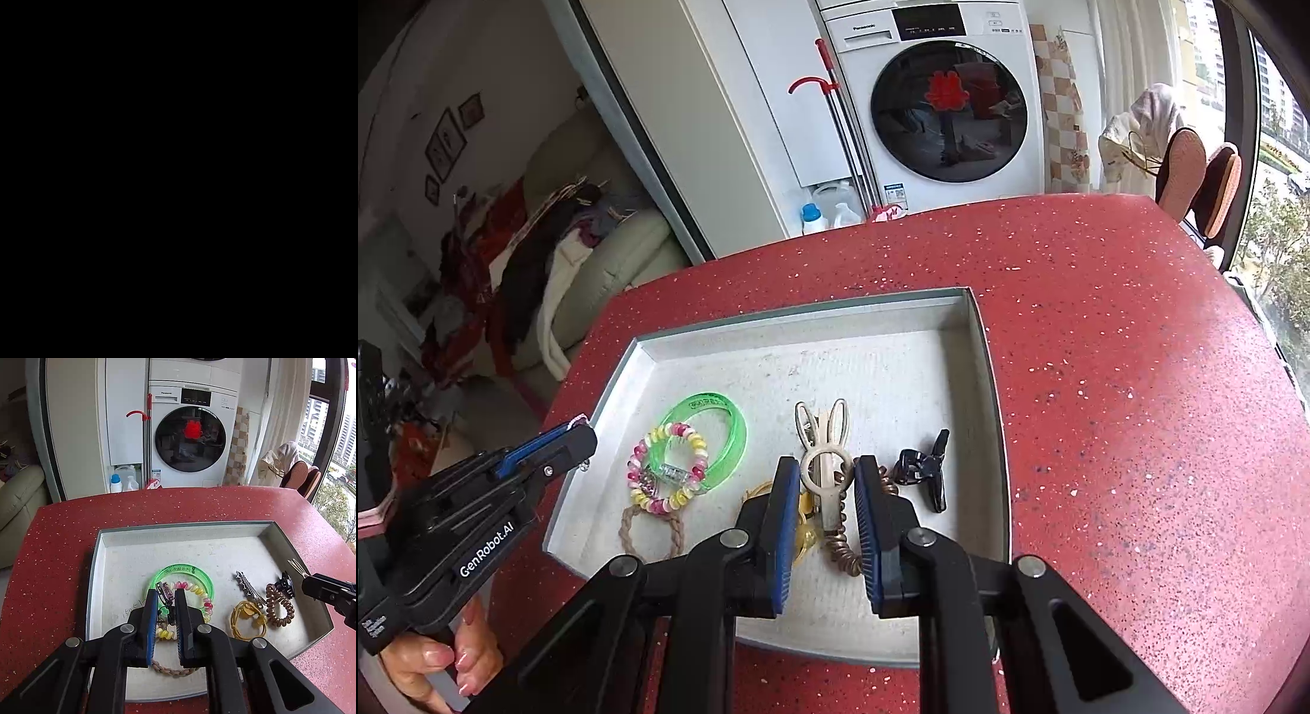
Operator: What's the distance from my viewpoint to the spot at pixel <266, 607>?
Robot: about 0.202 m
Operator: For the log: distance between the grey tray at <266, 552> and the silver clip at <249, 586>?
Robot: about 0.088 m
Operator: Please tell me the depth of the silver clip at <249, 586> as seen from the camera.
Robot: about 0.218 m
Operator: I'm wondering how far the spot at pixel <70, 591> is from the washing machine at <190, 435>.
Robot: about 1.175 m
